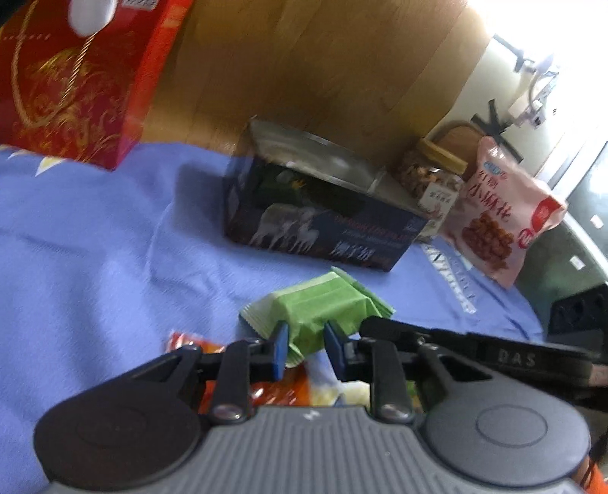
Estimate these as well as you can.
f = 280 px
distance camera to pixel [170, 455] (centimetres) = 4.2
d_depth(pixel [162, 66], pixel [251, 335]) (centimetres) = 5.2
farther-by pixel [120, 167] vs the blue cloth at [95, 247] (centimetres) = 7.2
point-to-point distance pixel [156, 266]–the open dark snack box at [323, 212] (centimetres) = 14.1
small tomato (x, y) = not in the image
